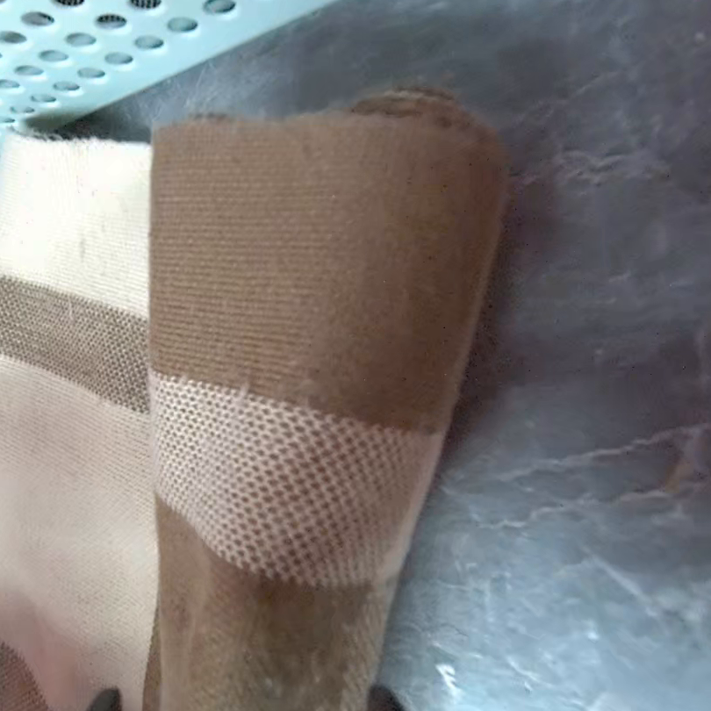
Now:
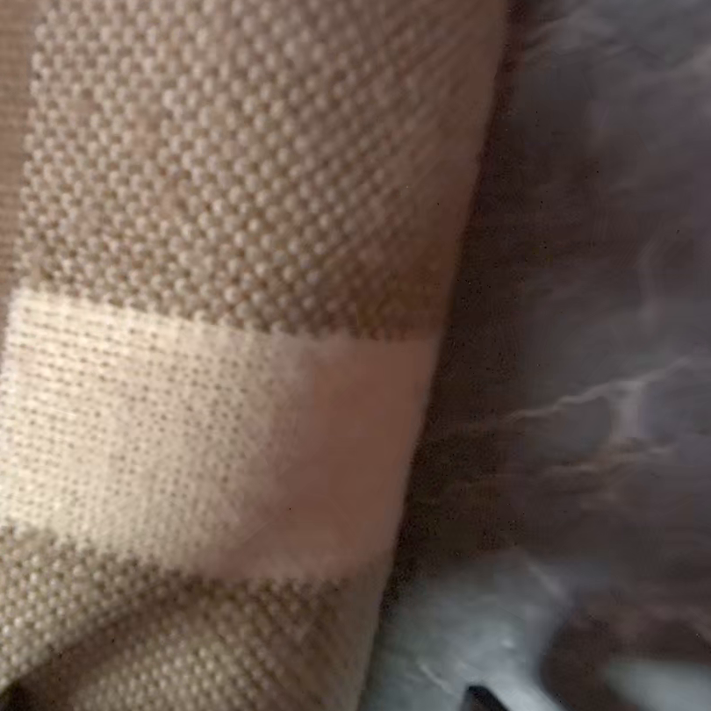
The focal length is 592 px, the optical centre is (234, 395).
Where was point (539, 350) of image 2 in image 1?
[614, 404]
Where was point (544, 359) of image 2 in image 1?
[618, 411]
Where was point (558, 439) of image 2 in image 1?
[632, 472]
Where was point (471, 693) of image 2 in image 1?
on the gripper
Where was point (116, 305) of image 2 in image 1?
moved
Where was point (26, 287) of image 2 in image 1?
moved
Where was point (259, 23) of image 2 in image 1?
moved
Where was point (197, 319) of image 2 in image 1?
moved
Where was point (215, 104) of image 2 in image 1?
moved
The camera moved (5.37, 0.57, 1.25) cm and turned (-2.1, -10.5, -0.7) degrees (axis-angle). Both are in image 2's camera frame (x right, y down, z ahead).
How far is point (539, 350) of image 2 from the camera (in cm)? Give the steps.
In image 1: (614, 404)
Lens distortion: small
Without the rotation = (614, 404) rotated by (2.1, 10.5, 0.7) degrees = (790, 388)
Shift in x = 790 - 539 = 251 px
Pixels from centre = 790 - 234 = 556 px
Depth = (focal length · move right - pixels from centre · move ahead) / shift = (592 · 5.37 - 556 · 1.25) / 251 = (3179.04 - 695) / 251 = 2484.04 / 251 = 9.9 cm
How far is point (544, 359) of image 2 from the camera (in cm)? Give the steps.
In image 1: (618, 411)
Lens distortion: small
Without the rotation = (618, 411) rotated by (2.1, 10.5, 0.7) degrees = (795, 396)
Shift in x = 795 - 544 = 251 px
Pixels from centre = 795 - 234 = 561 px
Depth = (focal length · move right - pixels from centre · move ahead) / shift = (592 · 5.37 - 561 · 1.25) / 251 = (3179.04 - 701.25) / 251 = 2477.79 / 251 = 9.9 cm
